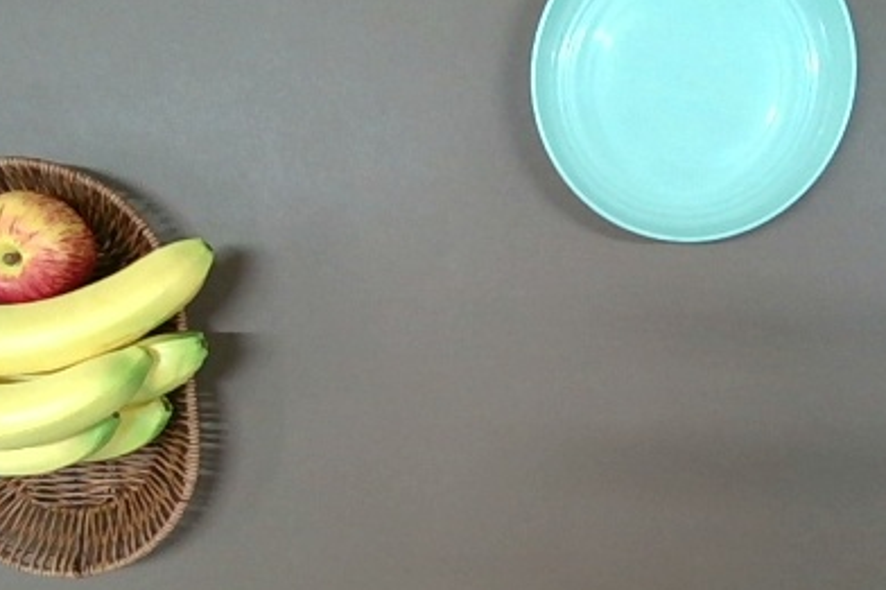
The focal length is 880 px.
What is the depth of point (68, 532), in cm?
60.8
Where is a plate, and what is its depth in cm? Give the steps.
Location: (692, 80)
Opposite edges: (532, 72), (855, 72)
Size in the image = 855 - 532 = 323 px
Actual size ≈ 19.7 cm
Distance from the camera = focal length · actual size / size in the image = 880 · 19.7 / 323 = 53.7 cm
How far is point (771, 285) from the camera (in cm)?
58.2
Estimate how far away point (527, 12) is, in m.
0.550
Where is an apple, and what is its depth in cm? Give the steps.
Location: (23, 243)
Opposite edges: (25, 191), (25, 299)
Size in the image = 299 - 191 = 108 px
Actual size ≈ 6.5 cm
Distance from the camera = focal length · actual size / size in the image = 880 · 6.5 / 108 = 53.0 cm
